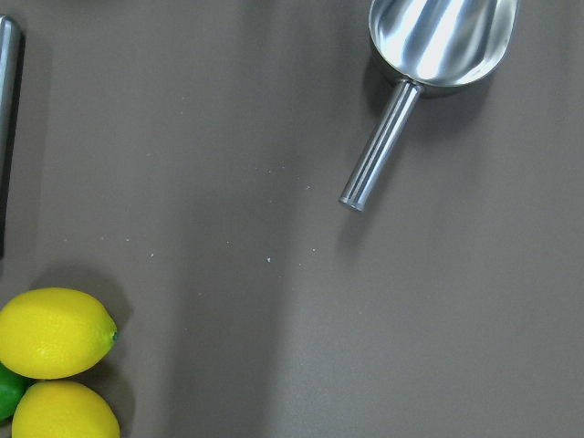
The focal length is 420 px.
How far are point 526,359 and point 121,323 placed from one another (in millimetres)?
323

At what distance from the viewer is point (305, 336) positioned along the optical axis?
1.104 ft

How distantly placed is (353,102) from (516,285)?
0.19 metres

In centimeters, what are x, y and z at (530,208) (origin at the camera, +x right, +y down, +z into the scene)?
(18.0, -0.7, 31.9)

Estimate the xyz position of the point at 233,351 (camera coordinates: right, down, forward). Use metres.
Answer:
(-0.049, 0.109, 0.342)

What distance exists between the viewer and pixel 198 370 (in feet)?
1.13

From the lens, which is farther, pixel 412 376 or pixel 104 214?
pixel 104 214

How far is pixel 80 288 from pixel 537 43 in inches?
16.24

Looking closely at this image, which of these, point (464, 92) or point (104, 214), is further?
point (104, 214)

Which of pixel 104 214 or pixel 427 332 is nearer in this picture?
pixel 427 332

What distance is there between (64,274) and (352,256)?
0.24 m

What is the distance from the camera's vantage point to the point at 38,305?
30.5cm

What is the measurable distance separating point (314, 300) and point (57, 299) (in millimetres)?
193

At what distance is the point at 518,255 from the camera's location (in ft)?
1.05

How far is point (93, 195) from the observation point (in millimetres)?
354

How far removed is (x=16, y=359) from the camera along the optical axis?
29.8 cm

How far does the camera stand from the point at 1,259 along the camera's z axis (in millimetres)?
363

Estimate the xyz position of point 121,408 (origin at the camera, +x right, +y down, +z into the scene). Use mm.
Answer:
(-143, 159, 352)

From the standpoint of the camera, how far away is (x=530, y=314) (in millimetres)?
319

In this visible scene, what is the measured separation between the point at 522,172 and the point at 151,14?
322 millimetres

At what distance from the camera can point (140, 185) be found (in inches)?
13.77
